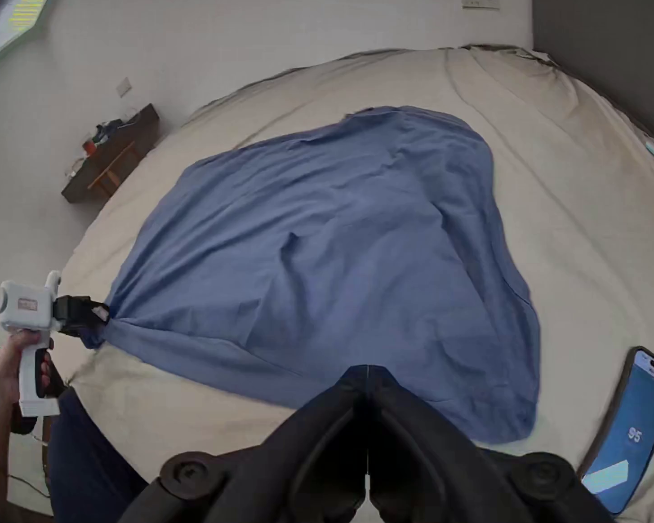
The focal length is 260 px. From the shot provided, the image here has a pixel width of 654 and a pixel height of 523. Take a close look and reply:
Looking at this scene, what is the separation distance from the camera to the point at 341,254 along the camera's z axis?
0.272 m

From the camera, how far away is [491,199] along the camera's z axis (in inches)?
9.80

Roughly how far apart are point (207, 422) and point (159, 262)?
0.949ft

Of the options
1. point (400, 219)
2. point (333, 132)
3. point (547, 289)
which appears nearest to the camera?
point (547, 289)

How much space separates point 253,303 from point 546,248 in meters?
0.315

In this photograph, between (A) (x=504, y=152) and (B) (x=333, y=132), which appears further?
(B) (x=333, y=132)

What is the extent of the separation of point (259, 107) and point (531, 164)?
822mm

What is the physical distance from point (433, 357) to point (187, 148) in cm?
94.7

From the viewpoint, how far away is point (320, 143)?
0.445 meters

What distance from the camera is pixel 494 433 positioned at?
0.420ft

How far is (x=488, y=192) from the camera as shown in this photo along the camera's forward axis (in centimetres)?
25.4

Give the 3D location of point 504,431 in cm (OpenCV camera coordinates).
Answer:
(12.2, 12.4, 12.6)

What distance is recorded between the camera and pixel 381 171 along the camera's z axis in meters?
0.337

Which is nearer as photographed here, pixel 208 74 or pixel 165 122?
pixel 208 74

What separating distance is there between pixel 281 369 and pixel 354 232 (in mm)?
164

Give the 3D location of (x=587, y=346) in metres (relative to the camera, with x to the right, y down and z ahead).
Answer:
(0.216, 0.074, 0.129)

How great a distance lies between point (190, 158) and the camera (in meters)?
0.674

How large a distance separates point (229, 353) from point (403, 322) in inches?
6.76

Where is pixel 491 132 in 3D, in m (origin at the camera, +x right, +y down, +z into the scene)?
(0.263, -0.216, 0.325)

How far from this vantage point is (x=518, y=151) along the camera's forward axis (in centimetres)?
28.3

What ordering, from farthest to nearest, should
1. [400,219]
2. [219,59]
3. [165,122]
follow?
1. [165,122]
2. [219,59]
3. [400,219]

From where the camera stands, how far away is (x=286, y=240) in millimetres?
310

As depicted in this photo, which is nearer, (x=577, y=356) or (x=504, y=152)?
(x=577, y=356)
